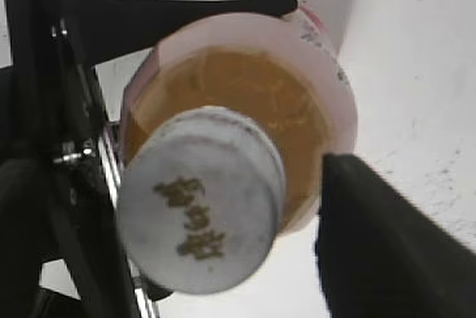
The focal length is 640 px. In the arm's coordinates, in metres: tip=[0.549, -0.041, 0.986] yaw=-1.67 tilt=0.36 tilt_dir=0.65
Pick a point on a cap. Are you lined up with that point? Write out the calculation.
Cap: at (203, 187)
Where the gripper would land: (181, 206)
Gap right in the picture ≈ 0.007 m
Gap up in the picture ≈ 0.010 m
Picture right, in the arm's axes = (cos(yaw), sin(yaw)) = (cos(-1.67), sin(-1.67)) = (-0.099, -0.995)
Picture up, in the arm's axes = (-sin(yaw), cos(yaw)) = (0.995, -0.099)
Move = gap right · picture right + gap up · picture up = 0.007 · (-0.099, -0.995) + 0.010 · (0.995, -0.099) = (0.009, -0.008) m
Target = tip + move = (0.549, -0.041) + (0.009, -0.008) = (0.558, -0.049) m
Length of the move = √(0.009² + (-0.008)²) = 0.012 m
Lined up (within 0.02 m)? 0.012 < 0.02, so yes
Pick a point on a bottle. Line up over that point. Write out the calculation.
Bottle: at (232, 89)
Where the gripper would land: (181, 206)
Gap right in the picture ≈ 0.005 m
Gap up in the picture ≈ 0.019 m
Picture right, in the arm's axes = (cos(yaw), sin(yaw)) = (cos(-1.67), sin(-1.67)) = (-0.099, -0.995)
Picture up, in the arm's axes = (-sin(yaw), cos(yaw)) = (0.995, -0.099)
Move = gap right · picture right + gap up · picture up = 0.005 · (-0.099, -0.995) + 0.019 · (0.995, -0.099) = (0.018, -0.007) m
Target = tip + move = (0.549, -0.041) + (0.018, -0.007) = (0.567, -0.048) m
Length of the move = √(0.018² + (-0.007)²) = 0.019 m
Lined up before the move (within 0.02 m)? 0.019 < 0.02, so yes
